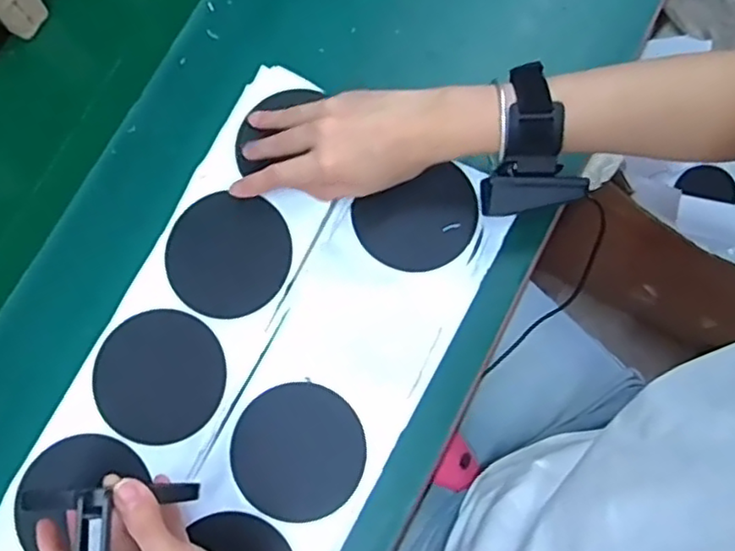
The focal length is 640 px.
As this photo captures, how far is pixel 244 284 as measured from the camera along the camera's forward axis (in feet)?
1.553

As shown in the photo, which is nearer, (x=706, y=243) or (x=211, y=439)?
(x=211, y=439)

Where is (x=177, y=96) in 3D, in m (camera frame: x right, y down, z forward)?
(-0.158, -0.148, 0.534)

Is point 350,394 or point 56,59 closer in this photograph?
point 350,394

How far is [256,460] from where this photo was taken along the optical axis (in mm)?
457

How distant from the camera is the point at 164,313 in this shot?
469 mm

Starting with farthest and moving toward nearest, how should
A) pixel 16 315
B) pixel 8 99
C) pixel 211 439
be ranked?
pixel 8 99
pixel 16 315
pixel 211 439

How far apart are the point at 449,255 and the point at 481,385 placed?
0.211 metres

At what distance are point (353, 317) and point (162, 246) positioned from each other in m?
0.153

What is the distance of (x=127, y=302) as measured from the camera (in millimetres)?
474

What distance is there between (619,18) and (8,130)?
1.762 feet

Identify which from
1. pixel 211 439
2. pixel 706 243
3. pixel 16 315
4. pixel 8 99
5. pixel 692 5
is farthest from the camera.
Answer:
pixel 706 243

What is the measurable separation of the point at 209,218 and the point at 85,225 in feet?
0.361

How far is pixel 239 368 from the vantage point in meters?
0.463

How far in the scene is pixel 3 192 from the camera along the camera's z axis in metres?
0.575

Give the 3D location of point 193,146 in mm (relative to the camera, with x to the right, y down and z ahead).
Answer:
(-142, -105, 524)

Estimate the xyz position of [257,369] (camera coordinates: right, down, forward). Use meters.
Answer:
(-0.080, 0.068, 0.466)

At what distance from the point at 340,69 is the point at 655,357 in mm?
876

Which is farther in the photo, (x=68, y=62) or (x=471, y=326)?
(x=68, y=62)

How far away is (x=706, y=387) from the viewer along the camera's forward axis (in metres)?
0.307

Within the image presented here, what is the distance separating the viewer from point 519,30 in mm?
548

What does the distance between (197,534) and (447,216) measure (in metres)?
0.288

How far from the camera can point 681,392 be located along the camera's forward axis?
321 mm
